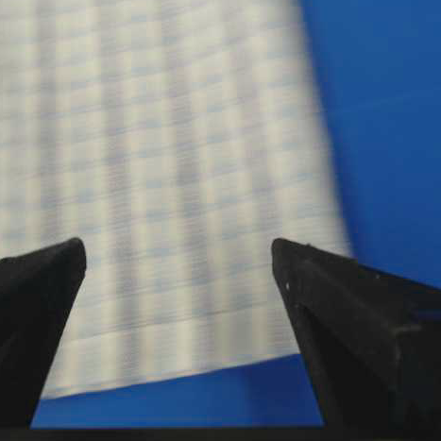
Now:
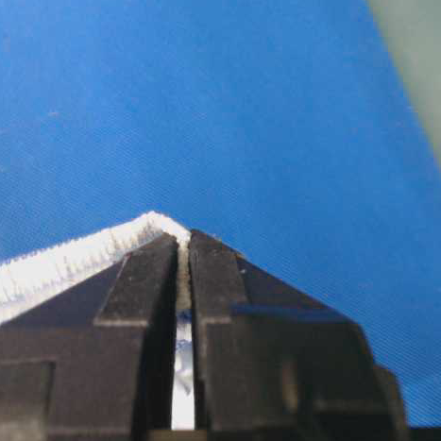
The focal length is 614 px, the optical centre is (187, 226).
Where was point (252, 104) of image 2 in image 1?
out of view
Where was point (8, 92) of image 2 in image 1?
out of view
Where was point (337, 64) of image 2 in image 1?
out of view
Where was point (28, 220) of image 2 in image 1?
out of view
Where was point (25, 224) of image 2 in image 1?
out of view
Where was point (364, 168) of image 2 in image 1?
out of view
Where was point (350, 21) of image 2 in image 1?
out of view
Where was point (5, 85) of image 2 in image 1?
out of view
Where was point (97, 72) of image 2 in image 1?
out of view
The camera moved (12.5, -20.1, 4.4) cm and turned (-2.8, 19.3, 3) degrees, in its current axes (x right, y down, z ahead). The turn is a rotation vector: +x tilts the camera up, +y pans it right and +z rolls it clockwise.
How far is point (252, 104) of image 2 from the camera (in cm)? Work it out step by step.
In image 1: out of view, so can't triangulate
Estimated depth ~ 29.6 cm
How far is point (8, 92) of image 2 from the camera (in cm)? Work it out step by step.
In image 1: out of view, so can't triangulate
Estimated depth ~ 27.8 cm
